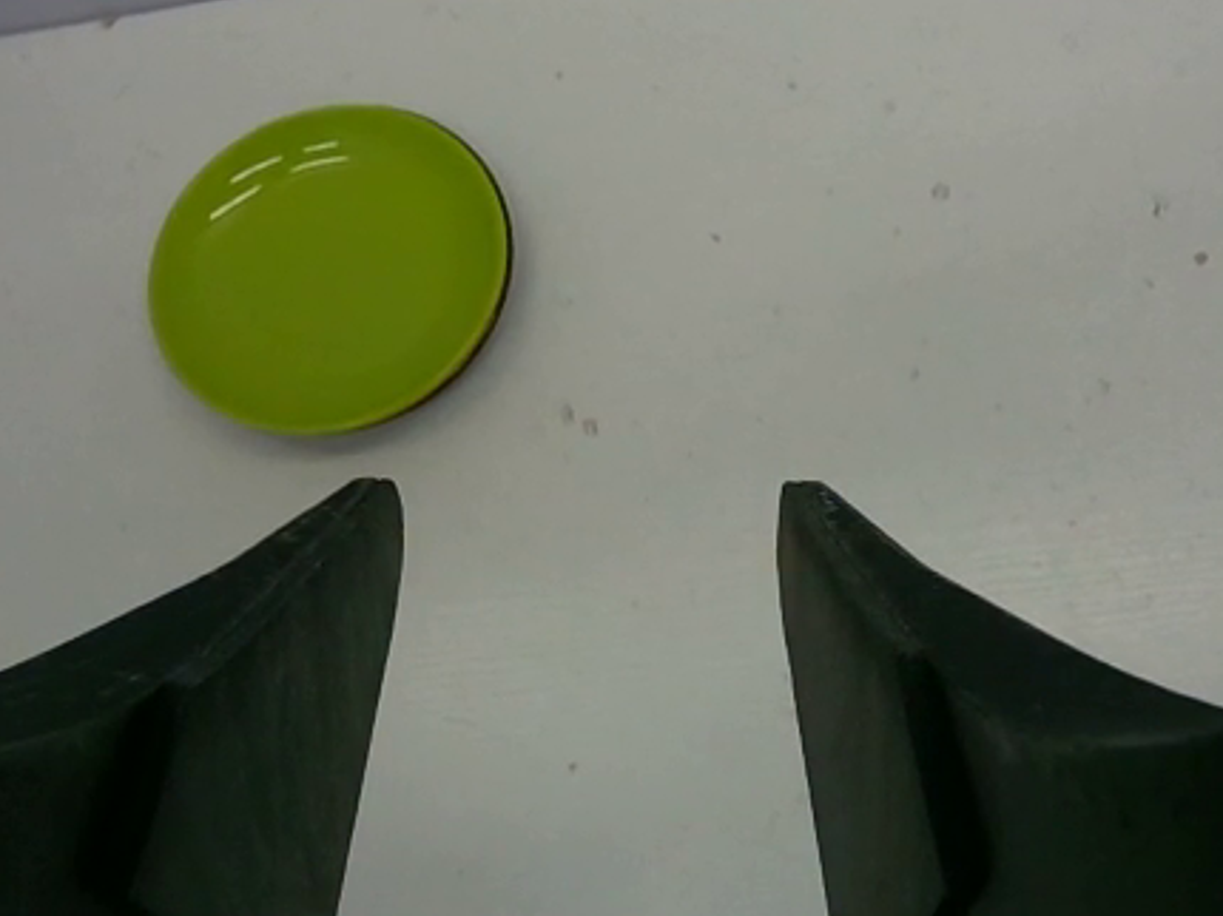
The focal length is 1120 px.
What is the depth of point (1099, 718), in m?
0.069
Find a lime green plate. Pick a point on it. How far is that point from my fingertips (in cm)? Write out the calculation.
Where the fingertips would meet: at (584, 504), depth ≈ 14.9 cm
Lime green plate: at (331, 268), depth ≈ 47.3 cm
Forward = object depth - fingertip depth = 47.3 - 14.9 = 32.4 cm
Right of the fingertips ≈ -12.0 cm
Down from the fingertips ≈ -6.4 cm
Total distance = sqrt(forward^2 + right^2 + down^2) = sqrt(32.4^2 + (-12.0)^2 + (-6.4)^2) = 35.1 cm
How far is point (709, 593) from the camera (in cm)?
42.9
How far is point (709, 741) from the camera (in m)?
0.412
